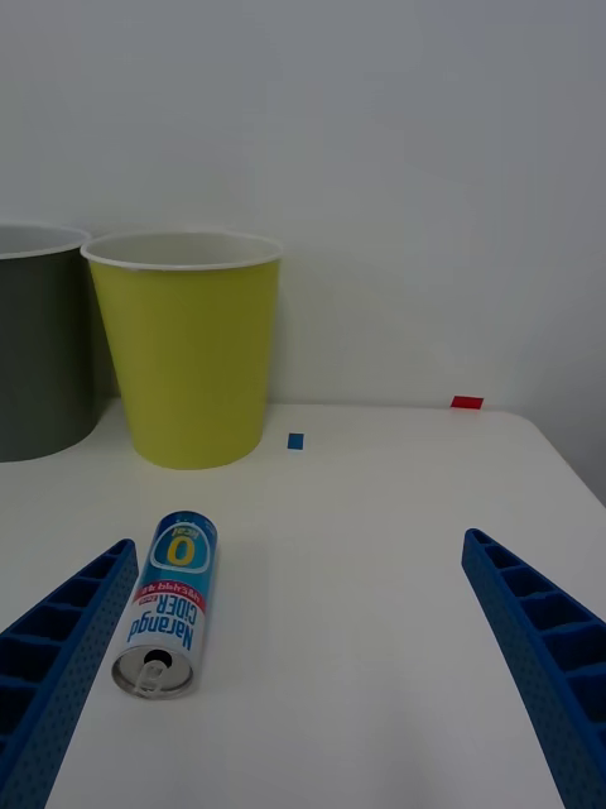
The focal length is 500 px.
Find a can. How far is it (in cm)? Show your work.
Position in the image: (164, 608)
Edge pixels: (148, 698), (198, 515)
Size in pixels = sqrt((198 - 148)**2 + (698 - 515)**2) = 190 px
Actual size ~ 13.5 cm
Depth = focal length * actual size / size in pixels = 500 * 13.5 / 190 = 35.5 cm
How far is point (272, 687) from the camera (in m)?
0.33
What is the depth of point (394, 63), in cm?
51.8
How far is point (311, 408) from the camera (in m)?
0.70
